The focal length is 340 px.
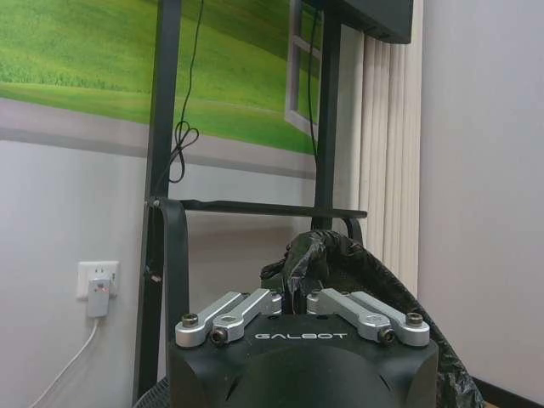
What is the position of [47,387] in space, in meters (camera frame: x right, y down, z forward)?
(-0.496, 0.390, 0.729)

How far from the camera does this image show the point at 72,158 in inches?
29.52

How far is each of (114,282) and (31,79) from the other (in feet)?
1.57

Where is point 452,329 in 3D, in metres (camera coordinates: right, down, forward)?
(0.639, 0.428, 1.187)

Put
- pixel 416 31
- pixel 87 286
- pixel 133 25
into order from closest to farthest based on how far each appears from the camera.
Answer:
pixel 87 286
pixel 133 25
pixel 416 31

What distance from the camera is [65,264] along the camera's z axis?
0.75 m

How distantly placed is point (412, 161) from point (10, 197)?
1205 millimetres

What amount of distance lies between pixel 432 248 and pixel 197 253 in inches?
34.33

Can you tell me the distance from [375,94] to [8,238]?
1086 millimetres

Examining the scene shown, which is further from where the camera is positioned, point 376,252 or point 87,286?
point 376,252

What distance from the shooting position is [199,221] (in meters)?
0.93

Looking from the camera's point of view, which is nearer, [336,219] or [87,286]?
[87,286]

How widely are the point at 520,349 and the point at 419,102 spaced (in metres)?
0.90

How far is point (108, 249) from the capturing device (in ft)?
2.61

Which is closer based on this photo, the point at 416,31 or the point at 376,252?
the point at 376,252

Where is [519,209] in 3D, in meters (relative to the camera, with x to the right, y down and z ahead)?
(0.769, 0.000, 1.038)

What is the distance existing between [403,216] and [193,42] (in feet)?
2.93

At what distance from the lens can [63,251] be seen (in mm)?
743

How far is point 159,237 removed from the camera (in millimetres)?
715

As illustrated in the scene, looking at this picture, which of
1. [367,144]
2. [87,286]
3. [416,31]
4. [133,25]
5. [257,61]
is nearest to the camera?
[87,286]

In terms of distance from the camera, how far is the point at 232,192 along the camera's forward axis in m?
0.98

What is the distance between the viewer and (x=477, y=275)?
1.13 meters

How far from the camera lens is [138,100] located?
2.714ft
